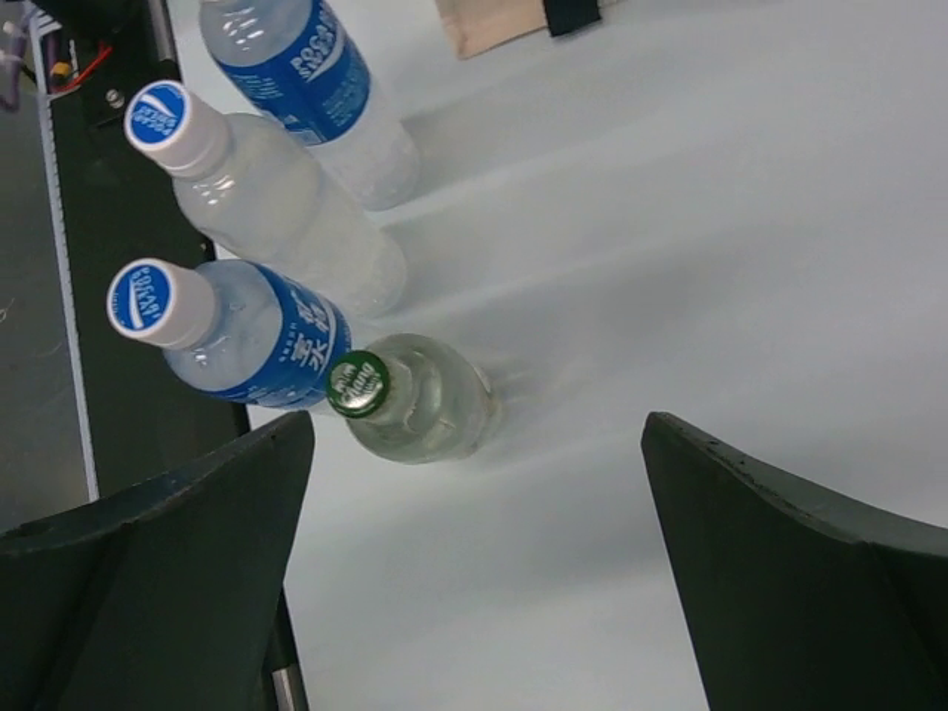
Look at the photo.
how much to nudge the hand left or right for the beverage seen at (248,185)
9.9 centimeters to the left

how much to nudge the hand left or right for the green cap seen at (360,378)
4.5 centimeters to the left

how much to nudge the hand left or right for the Pocari Sweat bottle seen at (245,334)
9.4 centimeters to the left

Depth estimate for the green cap seen at (360,378), please.
Approx. 22.4 centimeters

What distance along the pointing axis separates the jaws from the Pocari Sweat bottle seen at (245,334)?
Approx. 7.5 centimeters

How far does the TCP still need to travel forward to reach the level of the beverage seen at (248,185)?
Approx. 13.3 centimeters

